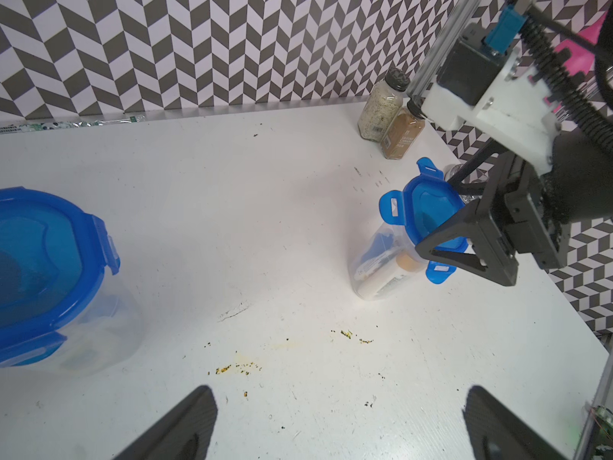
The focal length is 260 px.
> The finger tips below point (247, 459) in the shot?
no
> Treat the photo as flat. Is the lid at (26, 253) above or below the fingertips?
above
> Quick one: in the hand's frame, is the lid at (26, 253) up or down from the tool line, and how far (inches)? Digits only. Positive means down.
-1.0
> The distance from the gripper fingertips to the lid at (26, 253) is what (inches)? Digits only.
6.5
